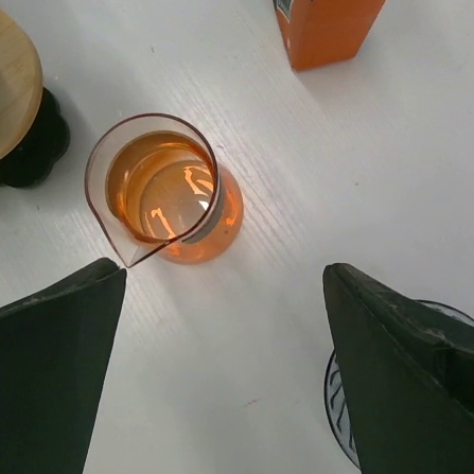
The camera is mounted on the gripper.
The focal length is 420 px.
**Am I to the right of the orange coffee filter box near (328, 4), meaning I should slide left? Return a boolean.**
false

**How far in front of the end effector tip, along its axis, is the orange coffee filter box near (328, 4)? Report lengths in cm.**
19.4 cm

